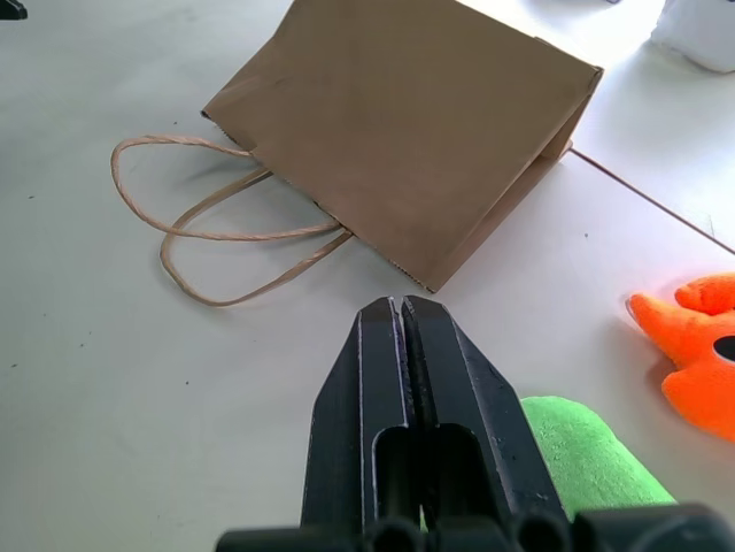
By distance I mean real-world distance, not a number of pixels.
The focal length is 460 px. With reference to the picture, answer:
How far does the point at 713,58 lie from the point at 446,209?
282 millimetres

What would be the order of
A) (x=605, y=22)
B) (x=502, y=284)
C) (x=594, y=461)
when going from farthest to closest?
(x=605, y=22) > (x=502, y=284) > (x=594, y=461)

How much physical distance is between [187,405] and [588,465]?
6.96 inches

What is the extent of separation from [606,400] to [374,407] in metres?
0.205

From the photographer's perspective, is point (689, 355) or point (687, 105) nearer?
point (689, 355)

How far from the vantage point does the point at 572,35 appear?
1.294ft

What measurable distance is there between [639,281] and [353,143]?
0.186m

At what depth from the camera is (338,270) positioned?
0.850 feet

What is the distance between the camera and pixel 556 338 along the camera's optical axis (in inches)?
9.51

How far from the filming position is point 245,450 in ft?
0.684

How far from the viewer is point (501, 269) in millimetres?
262

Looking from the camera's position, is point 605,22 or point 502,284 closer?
point 502,284

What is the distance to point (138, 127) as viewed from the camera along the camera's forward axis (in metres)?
0.316

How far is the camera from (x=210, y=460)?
20.6 cm

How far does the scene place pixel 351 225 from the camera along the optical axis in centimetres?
25.8

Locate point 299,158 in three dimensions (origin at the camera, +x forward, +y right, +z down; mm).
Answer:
(278, -38, -72)

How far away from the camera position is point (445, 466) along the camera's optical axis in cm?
6.1

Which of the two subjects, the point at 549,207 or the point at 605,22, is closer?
the point at 549,207

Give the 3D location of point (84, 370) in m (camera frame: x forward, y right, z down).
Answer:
(0.225, -0.139, 0.048)

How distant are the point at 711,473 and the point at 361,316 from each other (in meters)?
0.221

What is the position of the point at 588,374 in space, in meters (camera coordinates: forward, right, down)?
(0.232, 0.117, 0.051)

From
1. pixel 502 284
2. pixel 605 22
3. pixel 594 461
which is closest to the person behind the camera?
pixel 594 461

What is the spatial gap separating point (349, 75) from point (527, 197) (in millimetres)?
137
